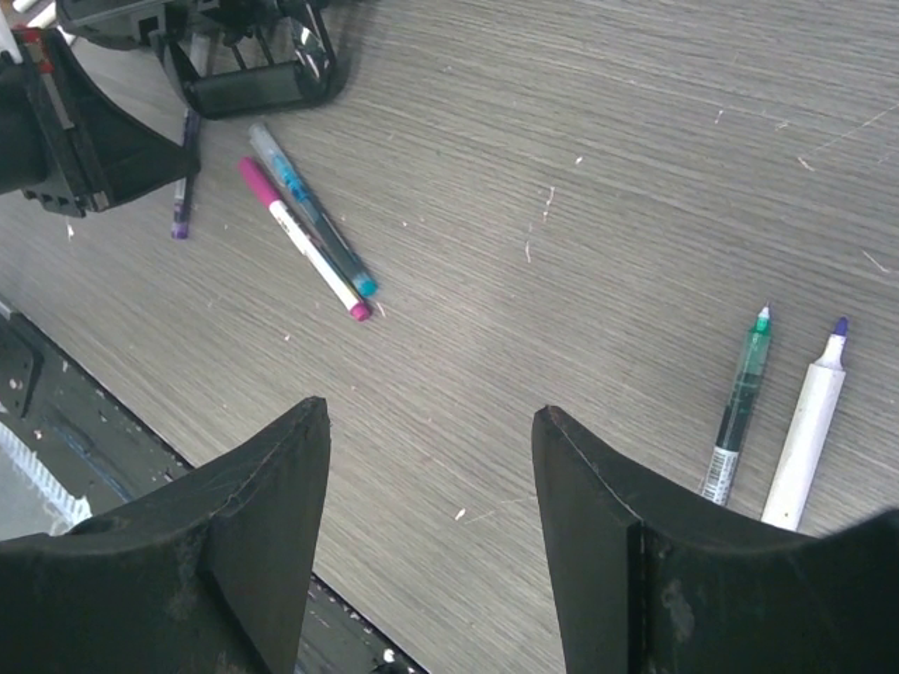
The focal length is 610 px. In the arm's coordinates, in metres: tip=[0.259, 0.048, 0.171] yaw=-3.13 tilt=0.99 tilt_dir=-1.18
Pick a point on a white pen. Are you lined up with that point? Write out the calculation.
White pen: at (826, 372)
Where the gripper would land if lowered vertically: (599, 386)
Offset right in the image ≈ 0.093 m
Offset up in the image ≈ 0.008 m
Image right, in the arm's axes = (cos(yaw), sin(yaw)) = (cos(-3.13), sin(-3.13)) = (-1.000, -0.012)
Image up, in the arm's axes = (-sin(yaw), cos(yaw)) = (0.012, -1.000)
Move = offset right × image right + offset up × image up = 0.093 × (-1.000, -0.012) + 0.008 × (0.012, -1.000) = (-0.093, -0.009) m
Target = tip + move = (0.259, 0.048) + (-0.093, -0.009) = (0.166, 0.039) m
Length of the move = √((-0.093)² + (-0.009)²) = 0.093 m
Lined up (within 0.02 m)? 0.093 ≥ 0.02, so no
